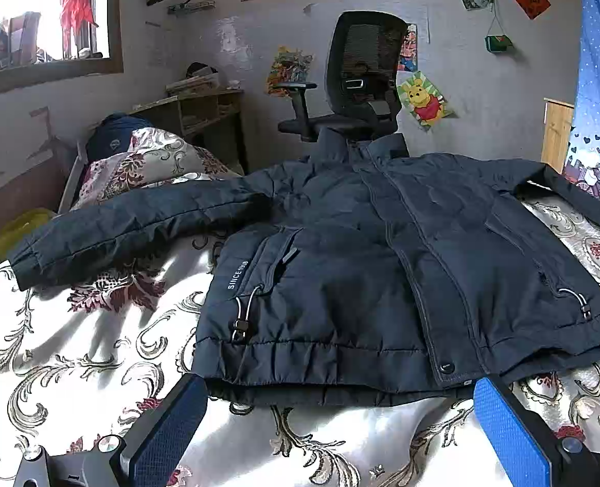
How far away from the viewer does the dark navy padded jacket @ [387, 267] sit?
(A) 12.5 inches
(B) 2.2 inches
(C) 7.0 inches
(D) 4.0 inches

A

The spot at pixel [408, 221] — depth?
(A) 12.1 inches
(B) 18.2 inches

B

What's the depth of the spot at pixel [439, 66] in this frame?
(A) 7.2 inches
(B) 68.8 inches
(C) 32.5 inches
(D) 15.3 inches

B

